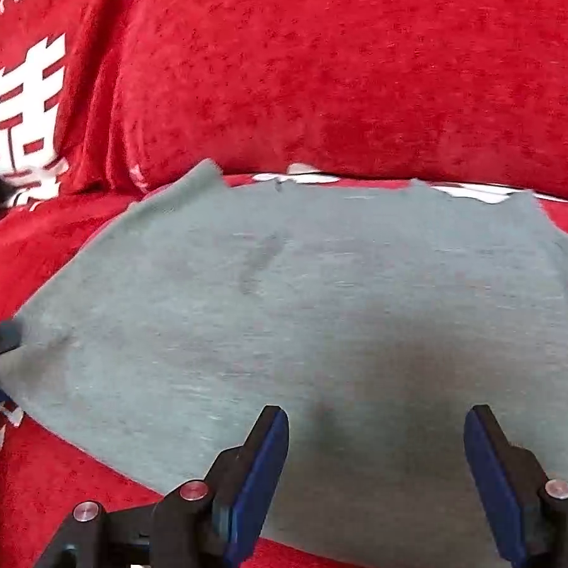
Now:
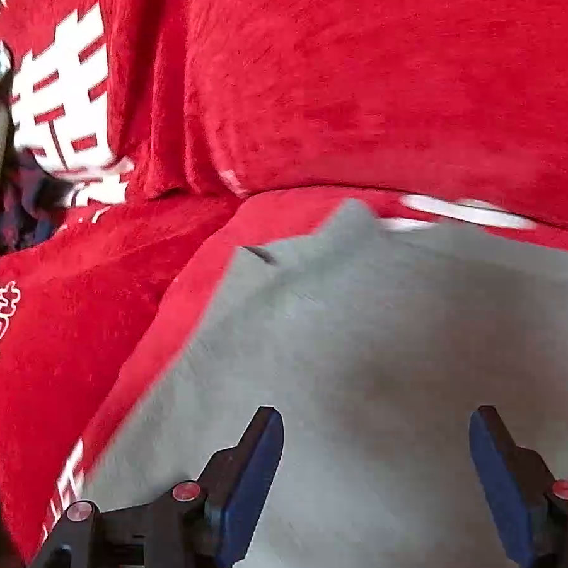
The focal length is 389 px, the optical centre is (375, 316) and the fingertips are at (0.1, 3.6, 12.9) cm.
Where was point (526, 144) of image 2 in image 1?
[317, 106]
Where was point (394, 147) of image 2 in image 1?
[239, 127]
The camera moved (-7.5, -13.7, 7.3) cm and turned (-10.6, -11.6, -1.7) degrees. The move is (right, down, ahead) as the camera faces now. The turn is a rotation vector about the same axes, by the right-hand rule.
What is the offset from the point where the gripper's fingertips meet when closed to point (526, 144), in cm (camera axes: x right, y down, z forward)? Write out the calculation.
Same point in image 1: (317, 106)
Lens distortion: too large to triangulate
Depth by eye ≈ 19.8 cm
Right of the camera ≈ 8.8 cm
Down from the camera ≈ -10.1 cm
From the fingertips = (right, down, depth) - fingertips = (8.8, -10.1, 19.8) - (0.1, 3.6, 12.9) = (8.7, -13.7, 6.9) cm
Is that point where the fingertips would close? no
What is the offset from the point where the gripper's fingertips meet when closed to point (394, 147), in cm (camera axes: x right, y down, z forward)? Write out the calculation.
Same point in image 1: (239, 127)
Lens distortion: too large to triangulate
Depth by eye ≈ 24.0 cm
Right of the camera ≈ 1.3 cm
Down from the camera ≈ -11.2 cm
From the fingertips = (right, down, depth) - fingertips = (1.3, -11.2, 24.0) - (0.1, 3.6, 12.9) = (1.2, -14.8, 11.1) cm
Is that point where the fingertips would close? no
